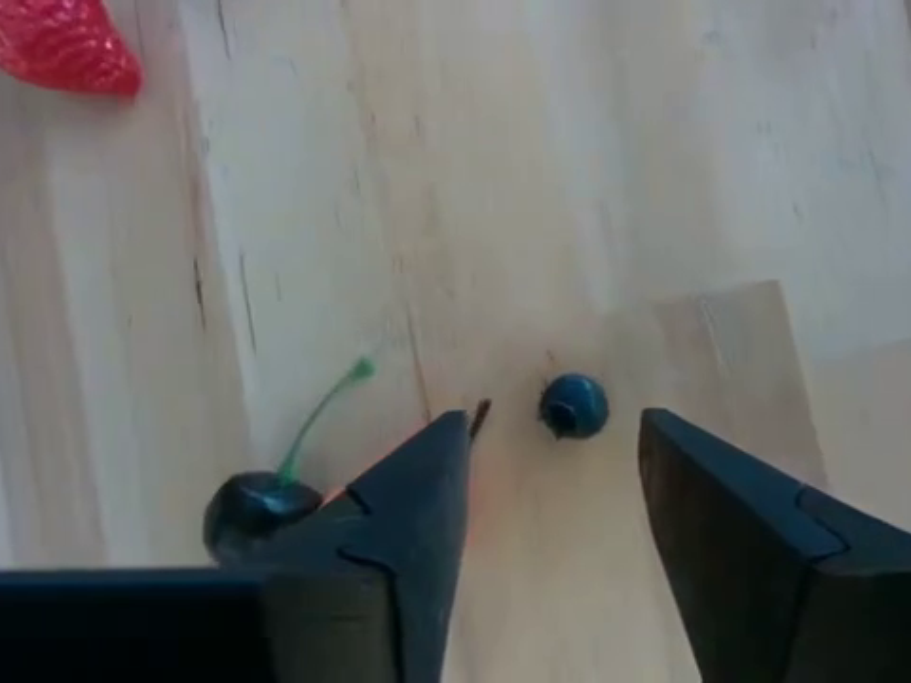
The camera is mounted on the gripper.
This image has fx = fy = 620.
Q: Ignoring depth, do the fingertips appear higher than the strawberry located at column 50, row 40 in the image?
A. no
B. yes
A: A. no
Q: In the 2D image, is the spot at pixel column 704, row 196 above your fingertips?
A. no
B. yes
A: B. yes
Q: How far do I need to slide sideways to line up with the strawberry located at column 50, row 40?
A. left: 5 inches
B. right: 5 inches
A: A. left: 5 inches
